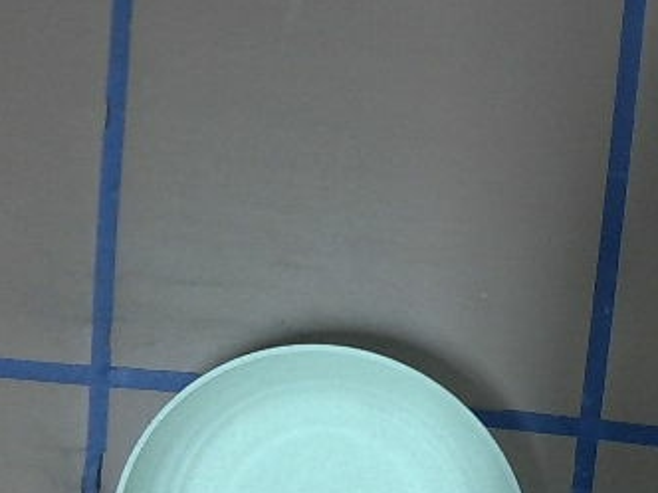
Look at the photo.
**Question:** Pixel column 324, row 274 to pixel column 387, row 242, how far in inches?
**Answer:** 1.4 inches.

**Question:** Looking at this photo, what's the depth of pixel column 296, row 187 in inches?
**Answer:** 17.9 inches.

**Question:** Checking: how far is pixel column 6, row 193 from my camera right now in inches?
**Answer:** 19.0 inches.

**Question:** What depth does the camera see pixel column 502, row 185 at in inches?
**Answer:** 17.1 inches.

